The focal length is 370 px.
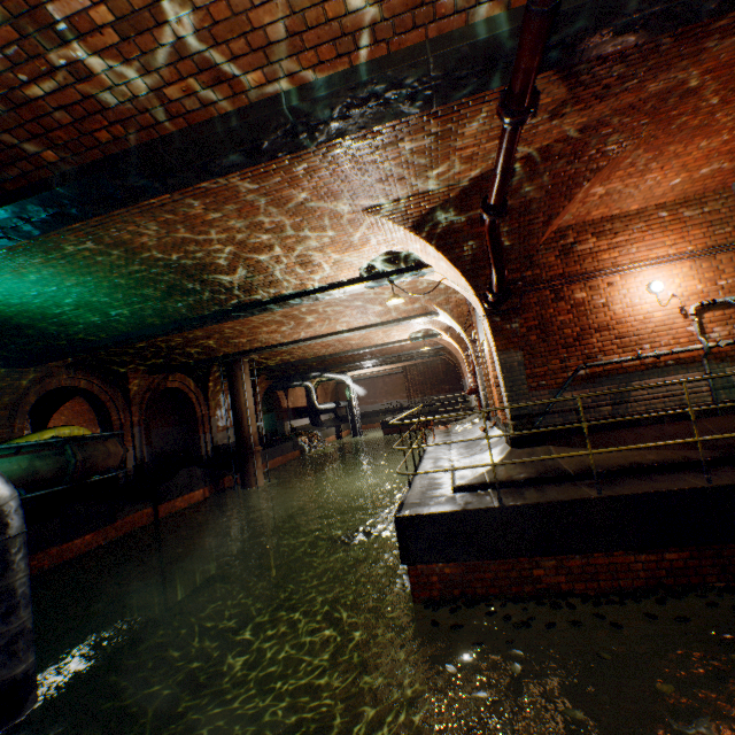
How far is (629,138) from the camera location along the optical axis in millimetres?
5184

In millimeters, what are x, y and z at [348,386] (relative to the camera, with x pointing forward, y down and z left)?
(33812, 1743, 1743)

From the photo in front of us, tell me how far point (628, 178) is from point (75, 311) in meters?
11.2

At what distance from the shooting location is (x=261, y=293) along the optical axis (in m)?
8.34

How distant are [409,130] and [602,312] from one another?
519 cm

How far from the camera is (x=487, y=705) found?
4977 millimetres

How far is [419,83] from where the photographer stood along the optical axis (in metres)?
3.14

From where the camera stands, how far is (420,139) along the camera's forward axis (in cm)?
433

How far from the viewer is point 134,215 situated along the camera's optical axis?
4.77m

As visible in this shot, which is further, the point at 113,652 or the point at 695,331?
the point at 113,652

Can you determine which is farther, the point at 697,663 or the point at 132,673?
the point at 132,673

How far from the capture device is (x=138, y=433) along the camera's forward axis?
50.4ft

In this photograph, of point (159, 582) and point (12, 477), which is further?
point (159, 582)

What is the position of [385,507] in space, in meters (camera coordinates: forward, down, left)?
(24.61, 9.34, -1.19)

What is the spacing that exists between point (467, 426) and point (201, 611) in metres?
11.7

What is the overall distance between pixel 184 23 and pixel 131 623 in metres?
15.2

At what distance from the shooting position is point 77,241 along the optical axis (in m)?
5.24

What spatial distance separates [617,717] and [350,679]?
6.92m

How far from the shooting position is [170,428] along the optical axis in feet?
67.6

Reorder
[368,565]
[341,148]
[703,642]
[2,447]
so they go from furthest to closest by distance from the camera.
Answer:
[368,565] → [2,447] → [703,642] → [341,148]

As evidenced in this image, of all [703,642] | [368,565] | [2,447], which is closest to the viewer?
[703,642]

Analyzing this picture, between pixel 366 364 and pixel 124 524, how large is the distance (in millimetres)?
18657

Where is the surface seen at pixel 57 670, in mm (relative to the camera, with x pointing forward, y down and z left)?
(9312, 7668, 7843)
